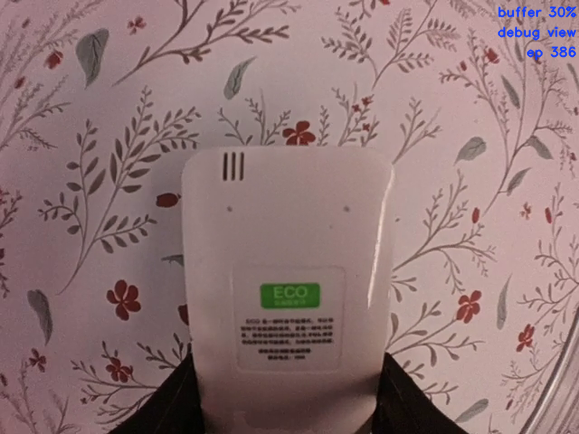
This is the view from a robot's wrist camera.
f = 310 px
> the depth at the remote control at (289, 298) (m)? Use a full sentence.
The distance from the camera to the remote control at (289, 298) is 0.077 meters.
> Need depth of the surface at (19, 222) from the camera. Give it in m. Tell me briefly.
The surface at (19, 222) sits 0.112 meters from the camera.
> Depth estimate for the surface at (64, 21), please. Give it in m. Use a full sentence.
The picture puts the surface at (64, 21) at a depth of 0.118 meters.
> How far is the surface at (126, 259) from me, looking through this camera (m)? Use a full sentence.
Relative to the camera, the surface at (126, 259) sits at a depth of 0.119 meters.
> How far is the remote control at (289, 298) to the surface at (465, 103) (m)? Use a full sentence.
The remote control at (289, 298) and the surface at (465, 103) are 0.144 meters apart.
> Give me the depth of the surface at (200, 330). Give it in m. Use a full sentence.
The camera sees the surface at (200, 330) at a depth of 0.077 meters.
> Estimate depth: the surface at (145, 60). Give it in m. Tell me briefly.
The surface at (145, 60) is at a depth of 0.124 meters.
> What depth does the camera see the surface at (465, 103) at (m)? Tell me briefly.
The camera depth at the surface at (465, 103) is 0.144 meters.
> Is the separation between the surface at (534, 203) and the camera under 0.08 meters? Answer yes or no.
No.
